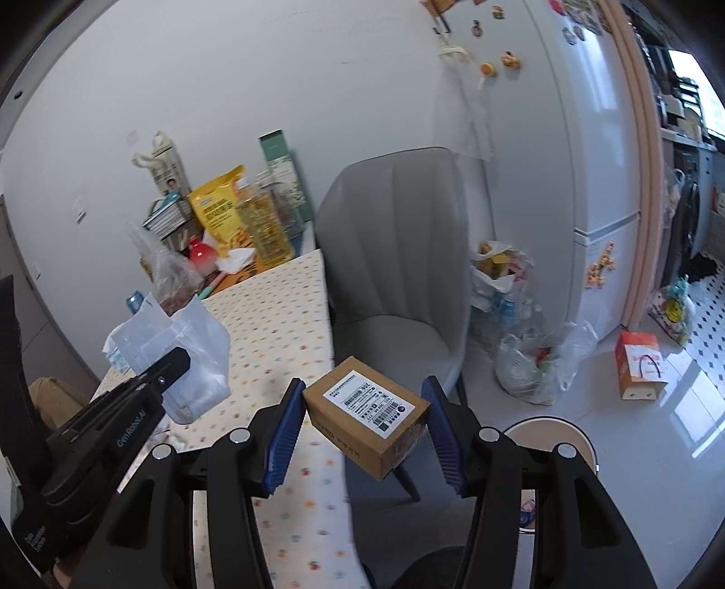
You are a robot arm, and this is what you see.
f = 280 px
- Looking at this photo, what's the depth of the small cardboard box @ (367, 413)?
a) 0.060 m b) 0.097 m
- b
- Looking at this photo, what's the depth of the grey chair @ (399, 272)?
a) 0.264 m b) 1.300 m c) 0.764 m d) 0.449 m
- c
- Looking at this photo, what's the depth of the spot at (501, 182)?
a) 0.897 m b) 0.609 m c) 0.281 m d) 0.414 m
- a
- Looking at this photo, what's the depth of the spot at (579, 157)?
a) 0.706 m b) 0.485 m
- b
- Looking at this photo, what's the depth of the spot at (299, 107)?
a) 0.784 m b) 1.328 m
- a
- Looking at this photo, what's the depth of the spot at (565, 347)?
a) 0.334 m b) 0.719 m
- b
